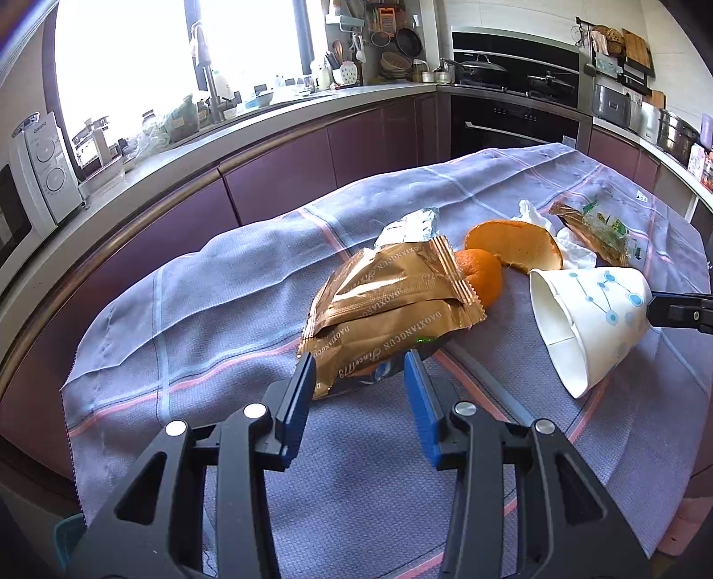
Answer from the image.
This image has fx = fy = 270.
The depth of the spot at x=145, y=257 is 353 mm.
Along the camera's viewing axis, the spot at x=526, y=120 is 1064 mm out.
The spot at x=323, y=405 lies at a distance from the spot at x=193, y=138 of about 972 mm.
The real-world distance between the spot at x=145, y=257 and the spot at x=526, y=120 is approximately 1666 mm.
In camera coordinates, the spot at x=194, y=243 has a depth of 434 mm.
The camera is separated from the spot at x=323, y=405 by 133 mm.
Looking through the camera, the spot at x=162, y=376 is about 141 mm away.
